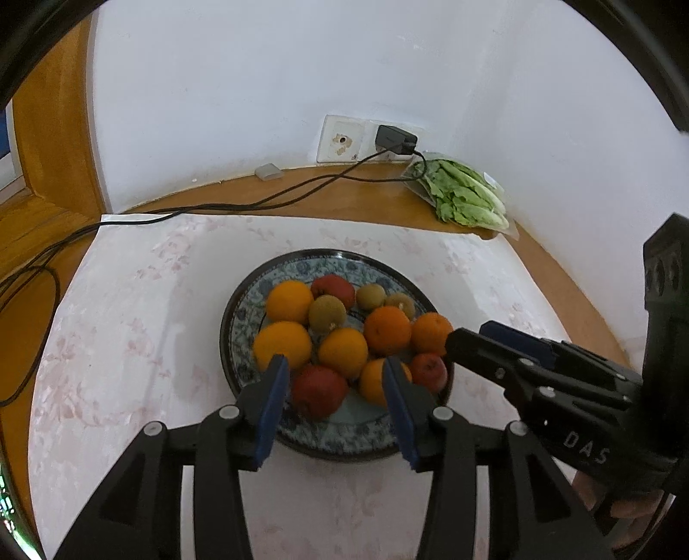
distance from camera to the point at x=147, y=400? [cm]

Approx. 13.2 cm.

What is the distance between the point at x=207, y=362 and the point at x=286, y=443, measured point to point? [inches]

Approx. 3.1 in.

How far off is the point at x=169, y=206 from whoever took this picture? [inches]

Approx. 10.4 in.

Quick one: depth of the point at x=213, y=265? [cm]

Approx. 22.1 cm.

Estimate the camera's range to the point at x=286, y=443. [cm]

Approx. 12.6 cm.

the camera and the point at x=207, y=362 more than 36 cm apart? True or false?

False.

